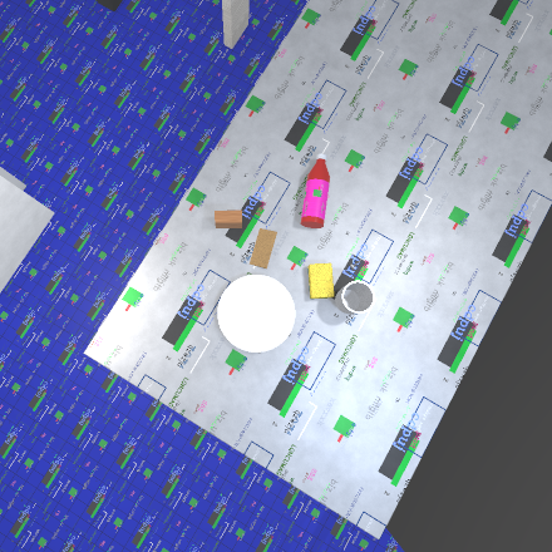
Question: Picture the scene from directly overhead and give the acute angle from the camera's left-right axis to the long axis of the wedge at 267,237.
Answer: 74°

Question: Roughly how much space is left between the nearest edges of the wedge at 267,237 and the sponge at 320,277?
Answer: 10.7 centimeters

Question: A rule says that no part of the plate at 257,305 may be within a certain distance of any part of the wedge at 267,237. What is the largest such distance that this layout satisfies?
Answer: 2.5 centimeters

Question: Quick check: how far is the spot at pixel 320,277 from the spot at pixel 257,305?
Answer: 18.4 centimeters

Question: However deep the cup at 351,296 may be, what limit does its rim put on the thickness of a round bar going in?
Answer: 7.3 centimeters

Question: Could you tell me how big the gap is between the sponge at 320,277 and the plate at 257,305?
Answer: 5.0 centimeters

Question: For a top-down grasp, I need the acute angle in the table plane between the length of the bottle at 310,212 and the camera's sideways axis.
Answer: 81°

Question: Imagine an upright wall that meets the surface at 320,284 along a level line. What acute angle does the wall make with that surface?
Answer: 90°

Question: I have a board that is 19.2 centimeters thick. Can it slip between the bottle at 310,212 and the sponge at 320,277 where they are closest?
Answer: no

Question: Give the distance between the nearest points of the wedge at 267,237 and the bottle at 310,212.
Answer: 6.7 centimeters

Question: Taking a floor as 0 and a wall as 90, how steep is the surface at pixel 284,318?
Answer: 22°

